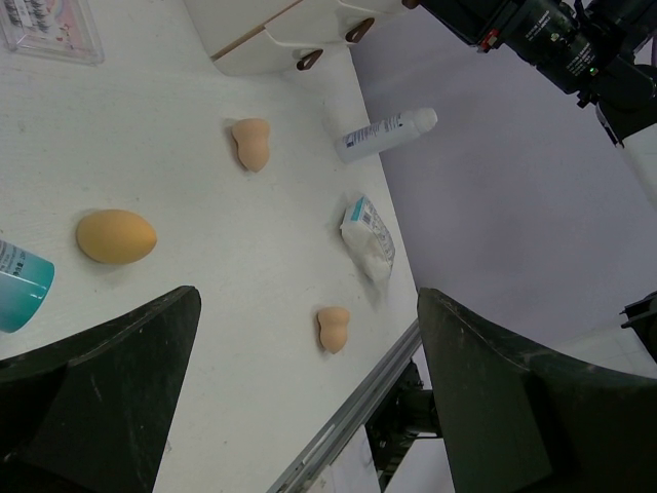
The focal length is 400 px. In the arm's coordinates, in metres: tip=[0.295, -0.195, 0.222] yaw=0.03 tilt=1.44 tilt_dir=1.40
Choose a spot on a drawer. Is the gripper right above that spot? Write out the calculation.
Drawer: at (315, 21)
Where the gripper would land: (49, 353)
Error right in the image ≈ 0.102 m
Error up in the image ≈ 0.335 m
Image right, in the arm's axes = (cos(yaw), sin(yaw)) = (cos(0.03), sin(0.03)) = (1.000, 0.030)
Image up, in the arm's axes = (-sin(yaw), cos(yaw)) = (-0.030, 1.000)
Move = error right × image right + error up × image up = 0.102 × (1.000, 0.030) + 0.335 × (-0.030, 1.000) = (0.092, 0.338) m
Goal = tip + move = (0.295, -0.195) + (0.092, 0.338) = (0.387, 0.143) m
Length of the move = √(0.092² + 0.338²) = 0.350 m
Lined up (within 0.02 m)? 0.350 ≥ 0.02, so no
